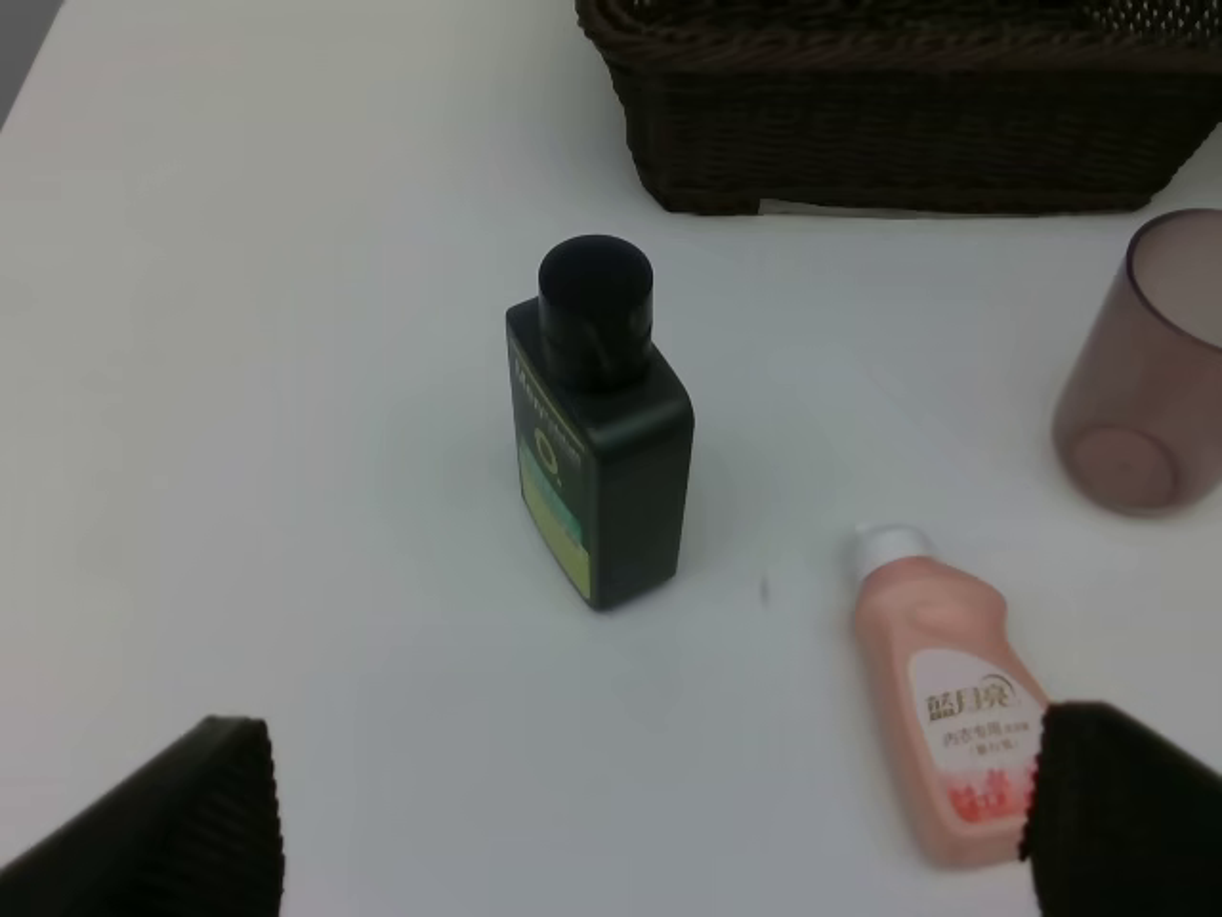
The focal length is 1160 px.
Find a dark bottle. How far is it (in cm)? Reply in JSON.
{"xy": [604, 421], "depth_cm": 34.1}
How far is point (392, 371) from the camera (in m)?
0.490
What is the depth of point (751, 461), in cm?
46.5
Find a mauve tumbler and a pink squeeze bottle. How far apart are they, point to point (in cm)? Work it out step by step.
Mauve tumbler: at (1138, 411), depth ≈ 40.4 cm
Pink squeeze bottle: at (961, 705), depth ≈ 36.8 cm
Difference in the image plane ≈ 11.8 cm
Depth difference = 40.4 − 36.8 = 3.6 cm
Total distance = √(difference in the image plane² + depth difference²) = √(11.8² + 3.6²) = 12.3 cm
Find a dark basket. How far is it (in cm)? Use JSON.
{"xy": [961, 106], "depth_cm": 48.3}
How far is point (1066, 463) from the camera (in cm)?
45.7
